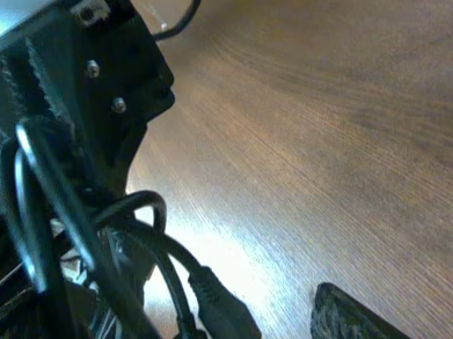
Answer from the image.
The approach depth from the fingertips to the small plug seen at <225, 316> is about 39 mm.
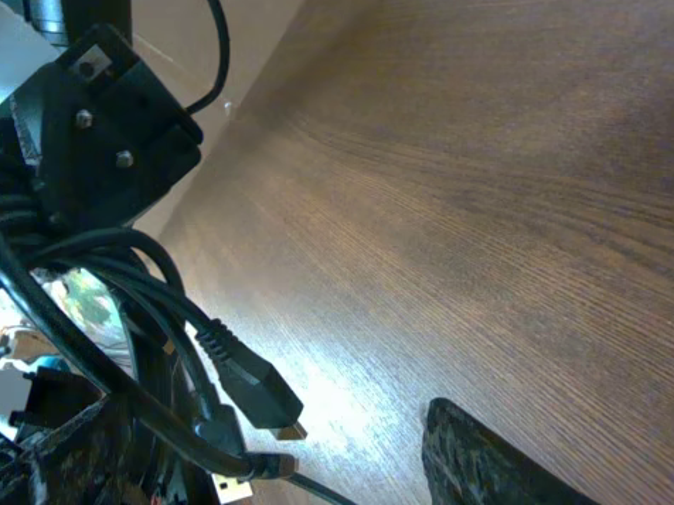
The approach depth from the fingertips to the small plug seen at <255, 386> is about 43 mm.
